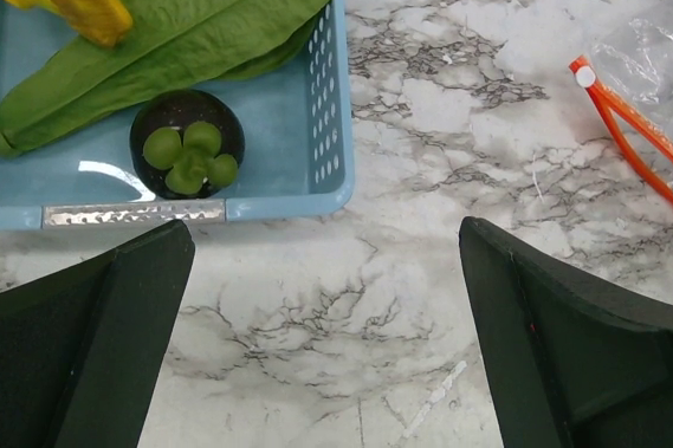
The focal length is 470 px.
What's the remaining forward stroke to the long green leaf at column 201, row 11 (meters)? About 0.145 m.
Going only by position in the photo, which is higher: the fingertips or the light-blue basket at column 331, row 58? The light-blue basket at column 331, row 58.
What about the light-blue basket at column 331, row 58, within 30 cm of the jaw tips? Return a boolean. True
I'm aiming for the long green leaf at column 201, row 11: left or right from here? Left.
